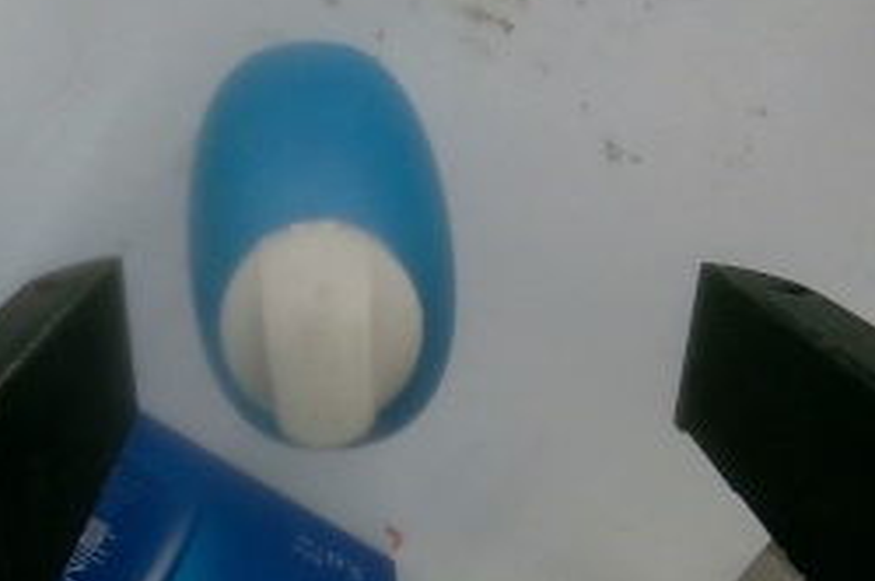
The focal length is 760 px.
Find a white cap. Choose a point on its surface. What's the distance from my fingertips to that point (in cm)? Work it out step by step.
Where the fingertips would meet: pixel (397, 331), depth ≈ 11.4 cm
White cap: pixel (320, 316), depth ≈ 11.4 cm
Ahead = object depth - fingertip depth = 11.4 - 11.4 = 0.0 cm
Right of the fingertips ≈ -1.2 cm
Down from the fingertips ≈ -0.2 cm
Straight-line distance = √(ahead² + right² + down²) = √(0.0² + (-1.2)² + (-0.2)²) = 1.2 cm
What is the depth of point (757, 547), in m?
0.338
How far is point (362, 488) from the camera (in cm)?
33.1
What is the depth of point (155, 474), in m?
0.286
